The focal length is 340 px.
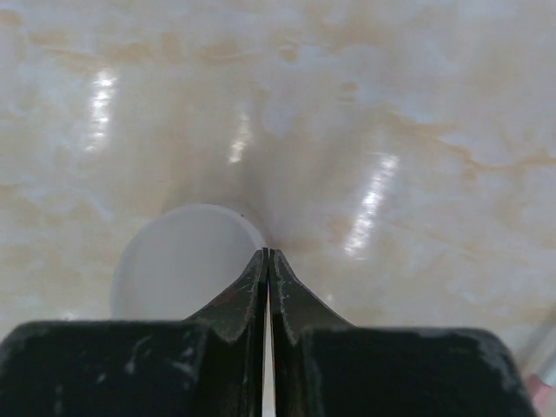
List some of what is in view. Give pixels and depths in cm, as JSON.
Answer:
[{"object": "white round cap", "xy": [178, 255], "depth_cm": 15.5}]

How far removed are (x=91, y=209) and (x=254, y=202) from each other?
73 millimetres

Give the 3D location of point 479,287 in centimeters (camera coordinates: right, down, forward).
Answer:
(9.6, 3.6, 16.1)

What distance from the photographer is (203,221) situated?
0.15 m

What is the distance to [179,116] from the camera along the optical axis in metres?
0.14

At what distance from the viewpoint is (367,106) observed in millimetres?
140

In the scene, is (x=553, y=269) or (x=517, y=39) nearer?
(x=517, y=39)

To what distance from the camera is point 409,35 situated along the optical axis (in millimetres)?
133

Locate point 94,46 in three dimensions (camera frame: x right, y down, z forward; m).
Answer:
(-0.073, -0.066, 0.134)

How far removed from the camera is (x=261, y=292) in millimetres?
99

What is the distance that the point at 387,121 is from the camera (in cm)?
14.1

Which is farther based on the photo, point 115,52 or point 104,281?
point 104,281

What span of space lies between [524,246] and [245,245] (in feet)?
0.42

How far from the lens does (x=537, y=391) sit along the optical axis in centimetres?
16.3

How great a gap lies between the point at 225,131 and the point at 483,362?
0.418 feet

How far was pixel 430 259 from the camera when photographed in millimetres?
157
